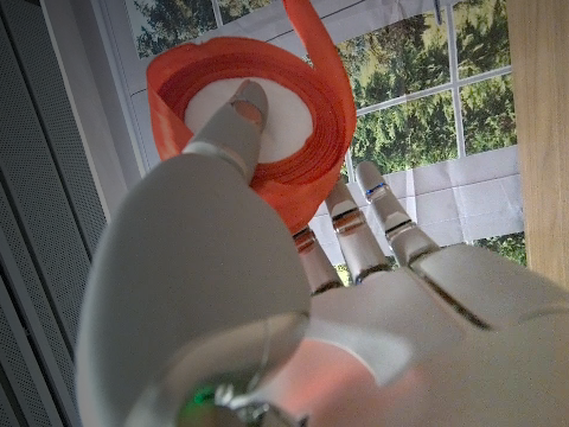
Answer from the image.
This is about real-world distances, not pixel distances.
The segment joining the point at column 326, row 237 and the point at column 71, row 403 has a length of 1.252 meters.
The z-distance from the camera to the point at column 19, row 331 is 0.982 meters.
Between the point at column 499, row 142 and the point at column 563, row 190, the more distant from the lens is the point at column 499, row 142.
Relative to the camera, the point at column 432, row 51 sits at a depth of 0.449 meters.
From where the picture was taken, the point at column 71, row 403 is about 1.068 meters away.
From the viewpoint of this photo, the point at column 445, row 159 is 0.476 meters away.
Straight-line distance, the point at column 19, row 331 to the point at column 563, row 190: 1.541 meters.
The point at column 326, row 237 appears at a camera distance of 0.550 meters.
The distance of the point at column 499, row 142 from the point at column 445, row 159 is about 0.089 meters.
